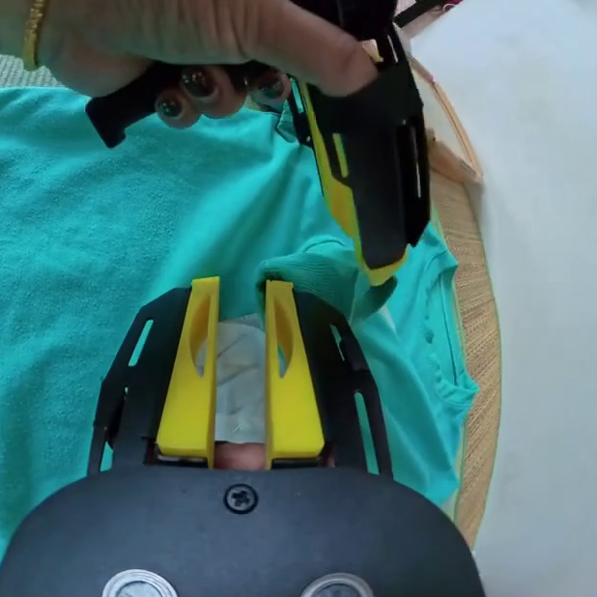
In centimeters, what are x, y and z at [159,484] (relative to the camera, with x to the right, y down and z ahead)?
(-2.5, 3.8, 4.2)

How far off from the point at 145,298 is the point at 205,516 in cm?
14.5

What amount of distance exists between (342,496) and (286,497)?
0.038 feet

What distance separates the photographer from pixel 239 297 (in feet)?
0.64

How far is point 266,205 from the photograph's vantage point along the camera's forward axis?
21.8 centimetres

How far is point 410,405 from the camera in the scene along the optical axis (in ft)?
1.02

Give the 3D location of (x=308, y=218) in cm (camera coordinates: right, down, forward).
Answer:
(1.1, -7.6, 25.3)

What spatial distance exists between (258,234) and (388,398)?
0.733ft

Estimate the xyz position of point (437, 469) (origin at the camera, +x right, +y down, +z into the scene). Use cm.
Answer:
(22.3, 25.4, 34.4)

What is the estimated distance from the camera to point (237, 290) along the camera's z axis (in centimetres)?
19.4

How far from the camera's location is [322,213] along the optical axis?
26.3cm

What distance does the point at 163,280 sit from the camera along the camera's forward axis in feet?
0.52

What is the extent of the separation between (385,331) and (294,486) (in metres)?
0.27

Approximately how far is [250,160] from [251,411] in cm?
20.9

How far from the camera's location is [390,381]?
0.964ft

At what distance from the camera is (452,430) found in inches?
14.58

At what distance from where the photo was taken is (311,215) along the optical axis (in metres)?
0.26
